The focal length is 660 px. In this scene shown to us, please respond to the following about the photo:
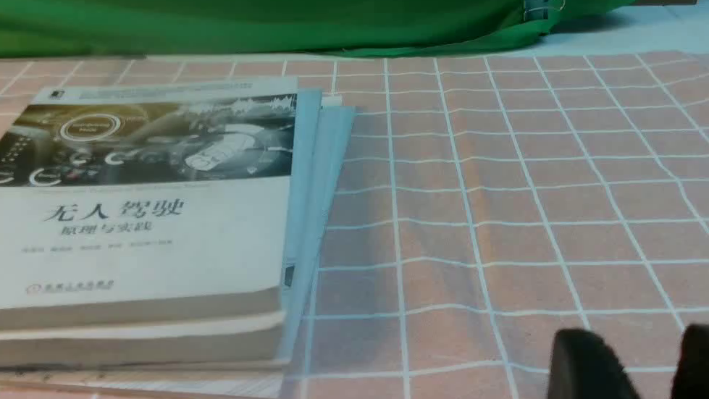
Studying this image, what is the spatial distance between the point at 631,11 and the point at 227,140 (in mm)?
453

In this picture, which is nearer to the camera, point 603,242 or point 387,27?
point 603,242

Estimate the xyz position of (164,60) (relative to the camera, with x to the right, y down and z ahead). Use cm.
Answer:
(-15.9, -11.7, 56.8)

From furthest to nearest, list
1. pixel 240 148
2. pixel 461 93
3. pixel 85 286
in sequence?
pixel 461 93
pixel 240 148
pixel 85 286

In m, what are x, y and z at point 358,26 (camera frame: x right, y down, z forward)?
(0.003, -0.147, 0.560)

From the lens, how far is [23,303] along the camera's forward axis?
26.1cm

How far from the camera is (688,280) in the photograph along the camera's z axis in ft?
1.004

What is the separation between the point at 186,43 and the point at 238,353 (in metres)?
0.372

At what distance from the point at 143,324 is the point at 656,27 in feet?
1.714

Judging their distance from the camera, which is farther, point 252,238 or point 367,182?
point 367,182

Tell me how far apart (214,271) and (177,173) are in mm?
87

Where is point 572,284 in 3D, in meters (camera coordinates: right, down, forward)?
(0.105, 0.041, 0.309)

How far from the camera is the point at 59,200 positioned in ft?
1.065

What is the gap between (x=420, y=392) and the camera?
0.857 feet

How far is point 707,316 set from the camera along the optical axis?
0.286 meters

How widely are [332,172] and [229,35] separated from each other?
0.736 feet

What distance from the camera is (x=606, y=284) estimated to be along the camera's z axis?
1.012ft

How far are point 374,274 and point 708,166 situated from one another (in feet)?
0.727

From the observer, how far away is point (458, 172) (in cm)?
39.8

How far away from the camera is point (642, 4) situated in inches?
25.08

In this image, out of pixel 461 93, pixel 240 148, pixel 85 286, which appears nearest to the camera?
pixel 85 286

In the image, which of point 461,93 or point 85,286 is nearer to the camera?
point 85,286

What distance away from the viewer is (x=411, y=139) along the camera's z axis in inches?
17.20
